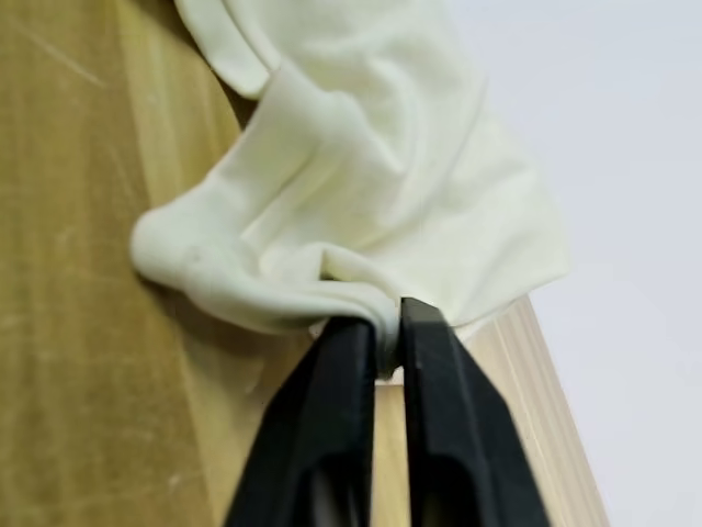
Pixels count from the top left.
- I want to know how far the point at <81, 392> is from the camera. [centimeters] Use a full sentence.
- The point at <81, 392> sits 7.6 cm from the camera.
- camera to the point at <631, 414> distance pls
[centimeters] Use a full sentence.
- From the viewpoint of this photo, the point at <631, 414> is 49.7 cm away.
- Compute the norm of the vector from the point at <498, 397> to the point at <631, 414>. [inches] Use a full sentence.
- The 3D distance between the point at <498, 397> and the point at <631, 414> comes to 23.9 in.
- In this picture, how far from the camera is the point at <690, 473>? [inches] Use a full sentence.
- The point at <690, 473> sits 18.1 in from the camera.
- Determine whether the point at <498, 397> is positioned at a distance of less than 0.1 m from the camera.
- Yes.
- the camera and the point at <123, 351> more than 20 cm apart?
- No.
